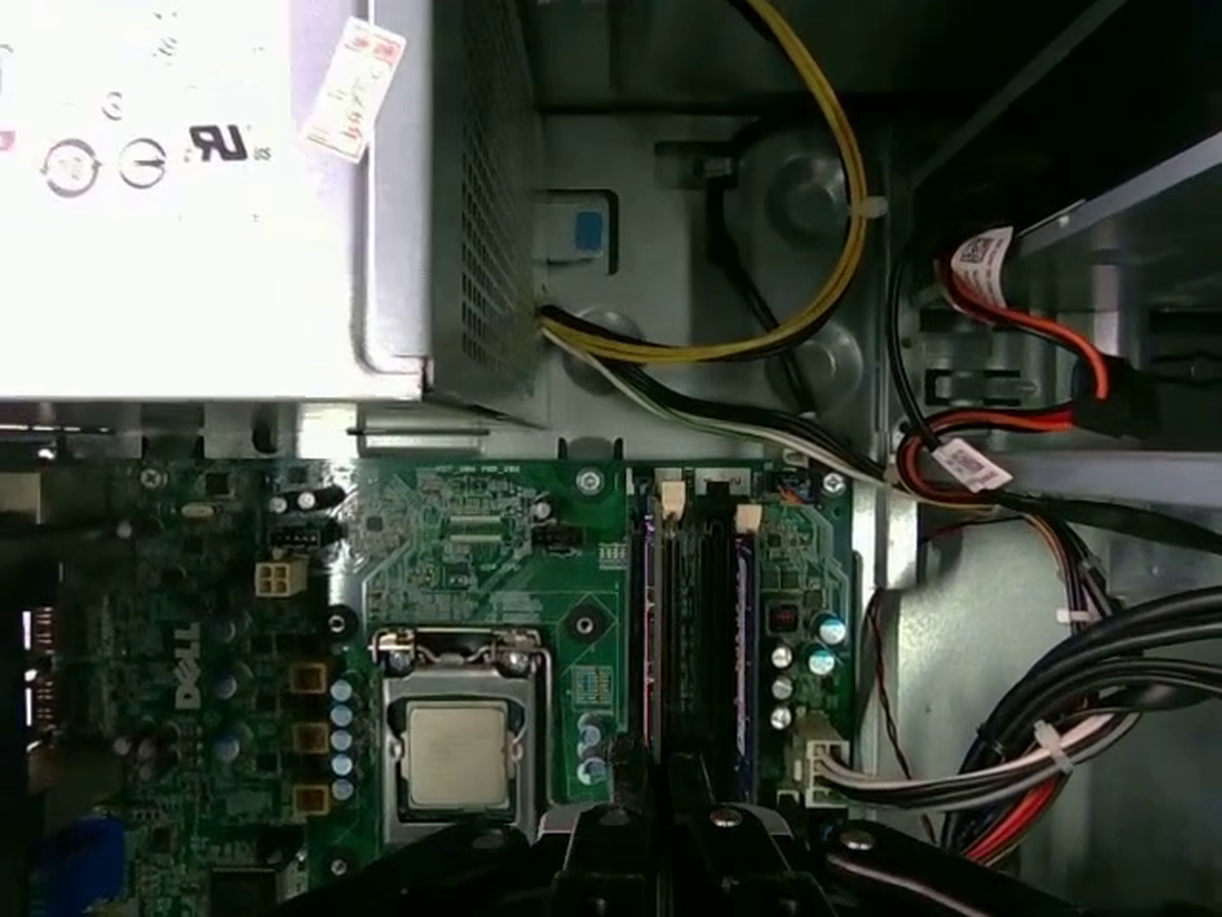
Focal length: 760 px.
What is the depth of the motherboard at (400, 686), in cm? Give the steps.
Physical size ≈ 24.1 cm
Edges: (54, 689), (850, 683)
Size in the image = √((850 − 54)² + (689 − 683)²) = 796 px
Distance from the camera = focal length × physical size / size in the image = 760 × 24.1 / 796 = 23.0 cm
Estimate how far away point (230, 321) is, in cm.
8.5
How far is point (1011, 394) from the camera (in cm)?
22.9
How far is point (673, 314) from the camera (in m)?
0.24
